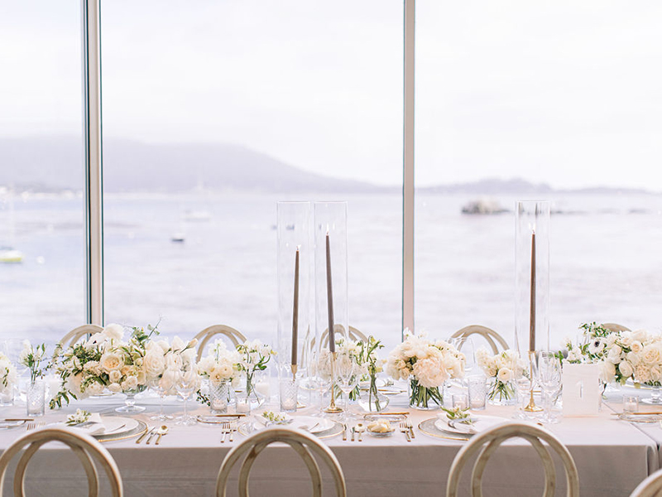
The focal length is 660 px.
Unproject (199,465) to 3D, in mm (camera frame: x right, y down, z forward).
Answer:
(-374, 615, 1868)

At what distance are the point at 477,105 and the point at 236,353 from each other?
10.6 m

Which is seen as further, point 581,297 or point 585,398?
point 581,297

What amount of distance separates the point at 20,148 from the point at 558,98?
990cm

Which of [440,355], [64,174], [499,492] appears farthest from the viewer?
[64,174]

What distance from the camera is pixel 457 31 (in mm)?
11602

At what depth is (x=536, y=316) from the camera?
2.15 m

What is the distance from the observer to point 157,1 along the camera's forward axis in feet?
41.0

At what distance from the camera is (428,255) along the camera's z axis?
14164 mm

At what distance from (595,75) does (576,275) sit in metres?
4.06

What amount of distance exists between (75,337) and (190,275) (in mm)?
11718

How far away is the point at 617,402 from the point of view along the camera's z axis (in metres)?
2.39

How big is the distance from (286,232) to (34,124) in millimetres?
11016

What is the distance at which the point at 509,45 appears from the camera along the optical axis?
39.3ft

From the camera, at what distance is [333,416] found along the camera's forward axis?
2.16m

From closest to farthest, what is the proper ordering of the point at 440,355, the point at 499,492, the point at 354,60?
the point at 499,492
the point at 440,355
the point at 354,60

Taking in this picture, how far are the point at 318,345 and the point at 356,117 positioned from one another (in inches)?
384

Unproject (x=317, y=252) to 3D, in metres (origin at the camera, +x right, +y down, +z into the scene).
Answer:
(-0.04, 0.01, 2.08)

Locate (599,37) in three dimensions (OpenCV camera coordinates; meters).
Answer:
(4.80, -3.76, 11.80)

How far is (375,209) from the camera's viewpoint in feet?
48.2

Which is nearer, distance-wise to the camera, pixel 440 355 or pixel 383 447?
pixel 383 447

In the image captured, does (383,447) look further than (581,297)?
No

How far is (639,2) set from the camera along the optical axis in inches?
470
